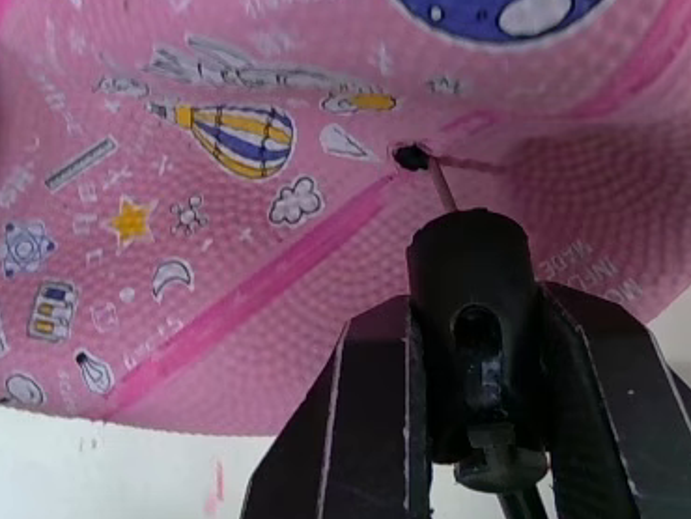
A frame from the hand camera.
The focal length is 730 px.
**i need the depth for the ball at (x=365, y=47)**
Roughly 7.4 cm

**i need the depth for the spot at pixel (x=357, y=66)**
Roughly 7.8 cm

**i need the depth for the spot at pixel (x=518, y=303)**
Roughly 8.7 cm

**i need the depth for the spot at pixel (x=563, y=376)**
Roughly 8.0 cm

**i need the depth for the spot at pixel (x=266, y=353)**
Roughly 12.7 cm

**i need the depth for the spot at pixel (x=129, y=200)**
Roughly 12.6 cm

